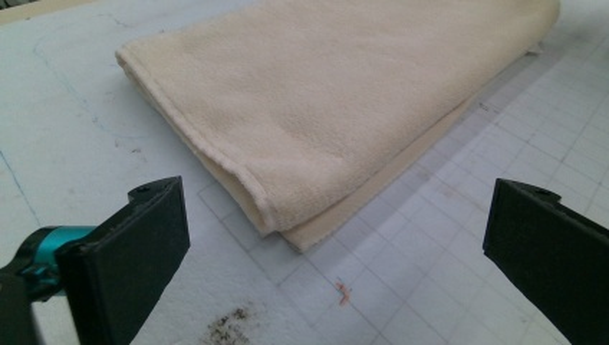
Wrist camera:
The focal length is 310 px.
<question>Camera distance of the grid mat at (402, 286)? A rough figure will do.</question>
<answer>16 cm</answer>
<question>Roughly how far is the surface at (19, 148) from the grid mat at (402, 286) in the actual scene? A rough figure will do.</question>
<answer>24 cm</answer>
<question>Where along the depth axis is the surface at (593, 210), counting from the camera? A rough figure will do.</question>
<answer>19 cm</answer>
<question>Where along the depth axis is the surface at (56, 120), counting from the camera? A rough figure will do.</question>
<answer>21 cm</answer>
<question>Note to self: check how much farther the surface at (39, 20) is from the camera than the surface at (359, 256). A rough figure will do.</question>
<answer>12 cm</answer>
